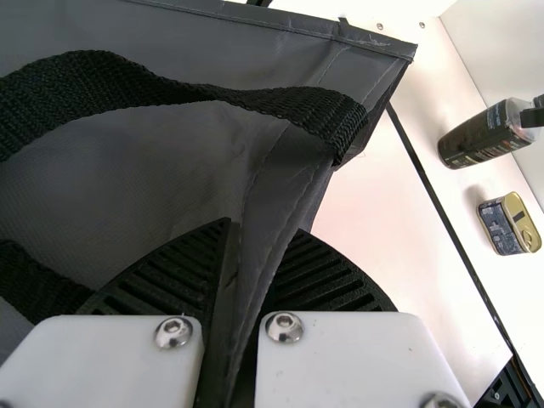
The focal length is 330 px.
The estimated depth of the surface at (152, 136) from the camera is 8.3 inches.
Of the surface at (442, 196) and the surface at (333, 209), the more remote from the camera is the surface at (442, 196).
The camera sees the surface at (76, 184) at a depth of 7.4 inches.
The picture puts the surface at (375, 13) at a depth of 23.3 inches.
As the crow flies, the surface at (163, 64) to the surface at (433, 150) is 18.8 inches.
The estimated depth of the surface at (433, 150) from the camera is 22.0 inches.
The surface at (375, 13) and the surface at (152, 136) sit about 21.6 inches from each other.
